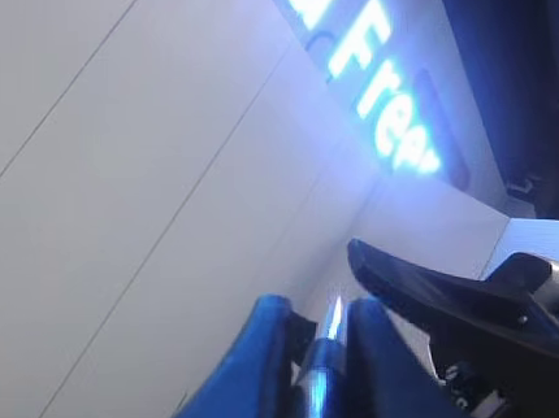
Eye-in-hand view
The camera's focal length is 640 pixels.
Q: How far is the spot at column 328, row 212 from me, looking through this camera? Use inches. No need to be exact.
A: Roughly 63 in from the viewpoint.
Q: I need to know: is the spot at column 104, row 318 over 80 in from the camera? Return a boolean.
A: False
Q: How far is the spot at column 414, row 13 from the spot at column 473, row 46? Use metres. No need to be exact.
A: Around 0.46 m, point to point.
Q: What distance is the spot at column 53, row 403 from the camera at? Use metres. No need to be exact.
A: Its depth is about 1.22 m.
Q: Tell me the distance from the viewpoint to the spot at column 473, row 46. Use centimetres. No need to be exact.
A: Looks like 254 cm.
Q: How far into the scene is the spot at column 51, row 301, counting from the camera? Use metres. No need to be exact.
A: It's about 1.15 m away.
